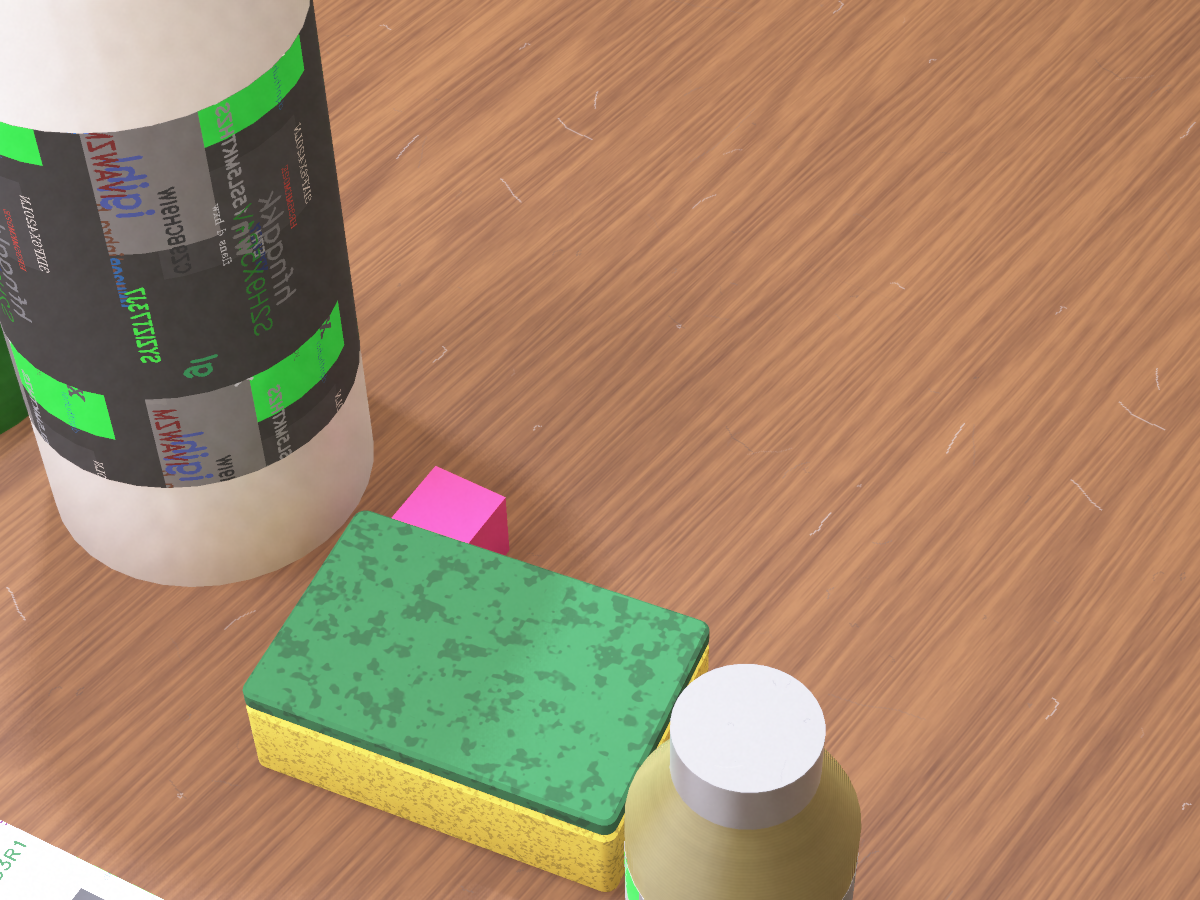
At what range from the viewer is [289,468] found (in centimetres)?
57.3

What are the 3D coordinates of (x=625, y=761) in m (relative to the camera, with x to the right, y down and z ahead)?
(0.006, 0.071, 0.516)

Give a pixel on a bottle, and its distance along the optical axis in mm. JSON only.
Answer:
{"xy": [742, 798], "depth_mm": 427}

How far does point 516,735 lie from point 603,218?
213 mm

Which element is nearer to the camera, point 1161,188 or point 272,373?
point 272,373

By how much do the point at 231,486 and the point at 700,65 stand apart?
24.7cm

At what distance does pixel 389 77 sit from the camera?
0.731 m

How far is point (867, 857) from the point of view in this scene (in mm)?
535

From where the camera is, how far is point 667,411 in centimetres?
63.1

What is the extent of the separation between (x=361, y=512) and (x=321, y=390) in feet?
0.106

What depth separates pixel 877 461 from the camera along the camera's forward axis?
2.026 feet

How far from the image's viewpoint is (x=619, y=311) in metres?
0.658

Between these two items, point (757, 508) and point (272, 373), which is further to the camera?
point (757, 508)

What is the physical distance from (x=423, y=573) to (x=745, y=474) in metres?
0.106

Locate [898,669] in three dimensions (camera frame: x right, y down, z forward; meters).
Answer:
(0.076, 0.056, 0.571)

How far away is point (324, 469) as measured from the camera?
1.918 feet

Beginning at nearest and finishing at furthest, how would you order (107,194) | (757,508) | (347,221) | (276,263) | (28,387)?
(107,194), (276,263), (28,387), (757,508), (347,221)

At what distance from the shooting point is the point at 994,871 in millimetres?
532
